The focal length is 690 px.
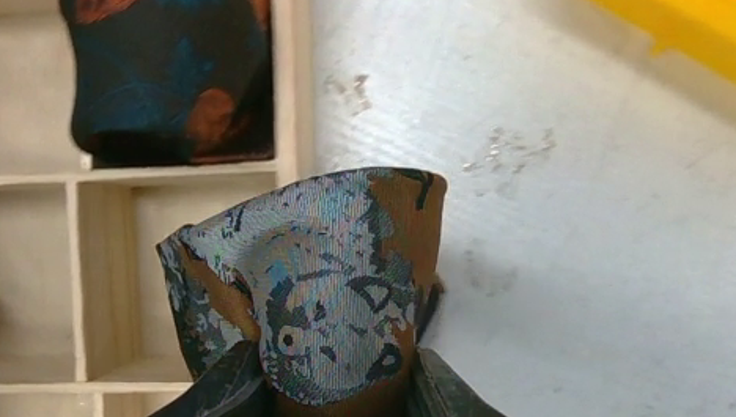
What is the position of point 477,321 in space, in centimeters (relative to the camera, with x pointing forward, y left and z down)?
(28.2, -4.5, 4.7)

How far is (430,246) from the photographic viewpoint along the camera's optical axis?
129 mm

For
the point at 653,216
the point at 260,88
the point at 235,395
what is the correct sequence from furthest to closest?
the point at 653,216 > the point at 260,88 > the point at 235,395

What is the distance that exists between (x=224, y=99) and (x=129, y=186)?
83 millimetres

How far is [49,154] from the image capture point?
28.8 centimetres

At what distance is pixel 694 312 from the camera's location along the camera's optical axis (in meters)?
0.278

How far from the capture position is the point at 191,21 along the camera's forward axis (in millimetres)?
195

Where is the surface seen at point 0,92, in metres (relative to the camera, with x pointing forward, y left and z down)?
(0.290, 0.157, -0.050)

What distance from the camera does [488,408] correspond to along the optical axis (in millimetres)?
100

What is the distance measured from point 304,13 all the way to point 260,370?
0.167 m

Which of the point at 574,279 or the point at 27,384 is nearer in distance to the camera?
the point at 27,384

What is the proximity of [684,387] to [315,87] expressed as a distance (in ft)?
0.642

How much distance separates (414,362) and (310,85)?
17.2 centimetres

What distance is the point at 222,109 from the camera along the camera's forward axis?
7.96 inches

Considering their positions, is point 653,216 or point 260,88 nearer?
point 260,88

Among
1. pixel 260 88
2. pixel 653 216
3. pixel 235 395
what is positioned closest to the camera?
pixel 235 395

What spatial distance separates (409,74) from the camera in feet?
0.938

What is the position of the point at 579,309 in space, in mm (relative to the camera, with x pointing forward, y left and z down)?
(280, -87, 42)

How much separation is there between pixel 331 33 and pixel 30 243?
157mm

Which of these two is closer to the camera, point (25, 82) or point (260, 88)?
point (260, 88)

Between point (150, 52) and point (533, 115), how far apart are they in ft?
0.517

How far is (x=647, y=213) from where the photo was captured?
0.920 feet

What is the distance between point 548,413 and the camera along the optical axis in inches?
10.95
